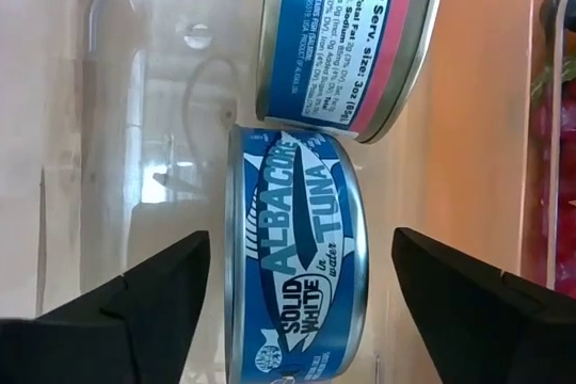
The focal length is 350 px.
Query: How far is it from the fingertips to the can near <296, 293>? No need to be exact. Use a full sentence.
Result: The distance separating the can near <296, 293> from the fingertips is 0.03 m.
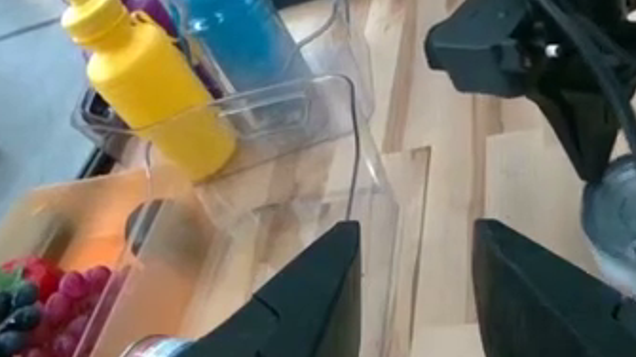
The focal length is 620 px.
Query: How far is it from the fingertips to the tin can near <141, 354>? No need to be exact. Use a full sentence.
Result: The distance separating the tin can near <141, 354> from the fingertips is 0.28 m.
